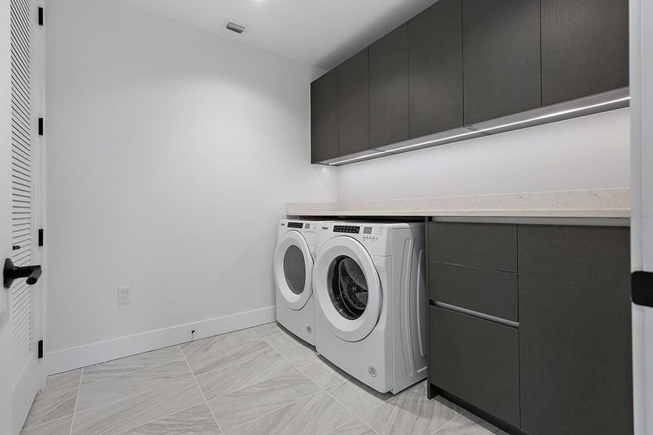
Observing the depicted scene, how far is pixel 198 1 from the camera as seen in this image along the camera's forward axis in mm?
2068

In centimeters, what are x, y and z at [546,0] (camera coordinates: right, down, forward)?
(102, -101, 142)

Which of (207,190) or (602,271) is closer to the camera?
(602,271)

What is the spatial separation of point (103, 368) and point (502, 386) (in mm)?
2232

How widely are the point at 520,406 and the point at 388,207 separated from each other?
5.49ft

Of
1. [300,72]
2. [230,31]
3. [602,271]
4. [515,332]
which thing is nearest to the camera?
[602,271]

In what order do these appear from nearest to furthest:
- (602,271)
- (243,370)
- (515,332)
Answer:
(602,271) → (515,332) → (243,370)

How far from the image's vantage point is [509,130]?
6.33ft

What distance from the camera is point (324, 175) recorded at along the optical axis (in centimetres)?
313

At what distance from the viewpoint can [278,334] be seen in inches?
96.3

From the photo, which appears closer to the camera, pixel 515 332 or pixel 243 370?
pixel 515 332

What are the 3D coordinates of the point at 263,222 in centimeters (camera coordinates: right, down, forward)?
(-56, 5, 269)

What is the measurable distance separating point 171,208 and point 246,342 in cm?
115

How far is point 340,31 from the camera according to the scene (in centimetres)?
243

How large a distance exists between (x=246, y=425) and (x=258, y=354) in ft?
2.29

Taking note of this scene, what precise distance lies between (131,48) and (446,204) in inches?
97.7

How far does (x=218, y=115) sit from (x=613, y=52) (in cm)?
237

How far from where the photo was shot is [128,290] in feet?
6.89

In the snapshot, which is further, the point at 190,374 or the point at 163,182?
the point at 163,182

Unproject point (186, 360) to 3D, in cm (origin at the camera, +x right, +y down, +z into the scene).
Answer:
(-93, 95, 203)

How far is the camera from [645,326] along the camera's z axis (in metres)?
0.50

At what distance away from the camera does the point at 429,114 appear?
197 centimetres

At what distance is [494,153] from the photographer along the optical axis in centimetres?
202
